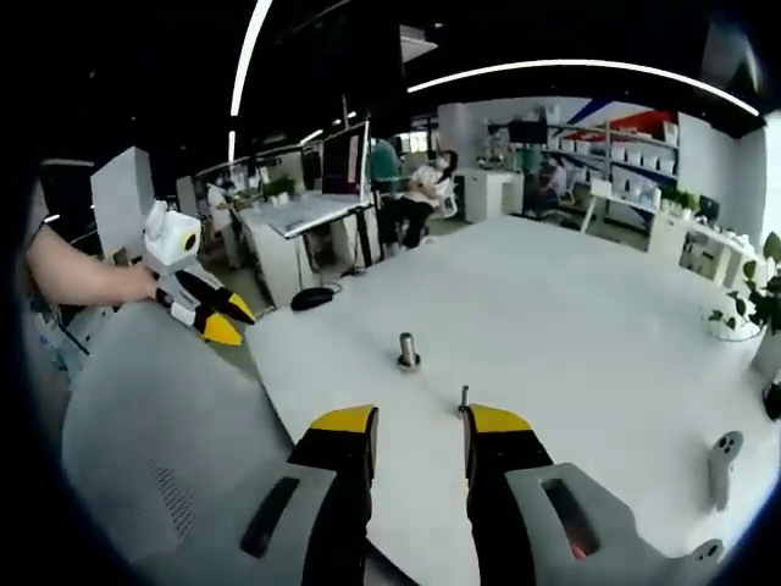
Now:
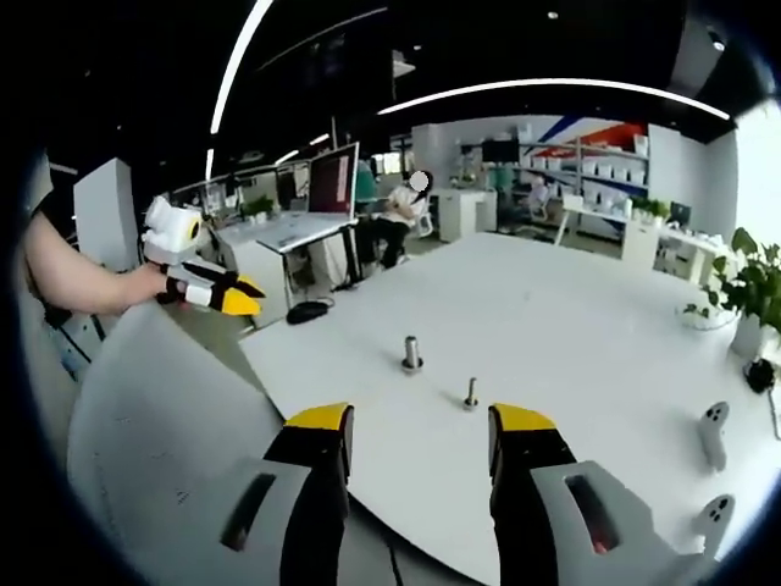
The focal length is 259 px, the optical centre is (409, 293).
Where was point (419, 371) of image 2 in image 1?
[415, 370]
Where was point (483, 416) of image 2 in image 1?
hidden
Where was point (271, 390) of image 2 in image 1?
[269, 383]
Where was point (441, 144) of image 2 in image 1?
[468, 124]
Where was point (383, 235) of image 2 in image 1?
[407, 215]
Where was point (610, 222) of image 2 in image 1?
[639, 212]
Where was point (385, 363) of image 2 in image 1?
[382, 359]
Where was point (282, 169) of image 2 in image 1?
[307, 148]
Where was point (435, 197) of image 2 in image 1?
[460, 177]
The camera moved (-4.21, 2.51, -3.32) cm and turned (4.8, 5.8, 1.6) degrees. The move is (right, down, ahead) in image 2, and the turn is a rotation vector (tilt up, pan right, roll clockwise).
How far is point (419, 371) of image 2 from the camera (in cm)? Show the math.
In image 1: (415, 370)
Lens distortion: small
Corrected for the turn = (415, 370) rotated by (-4.8, -5.8, -1.6) degrees = (391, 395)
Parallax in x = 391 − 419 = -28 px
Pixels from centre = 391 − 409 = -18 px
Depth = (focal length × move right − pixels from centre × move ahead) ÷ parallax = (259 × (-4.21) − (-18) × (-3.32)) ÷ (-28) = (-1090.39 − 59.76) ÷ (-28) = -1150.15 ÷ (-28) = 41.1 cm
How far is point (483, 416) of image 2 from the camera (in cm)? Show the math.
In image 1: hidden, so can't triangulate
Depth by eye ≈ 31.7 cm
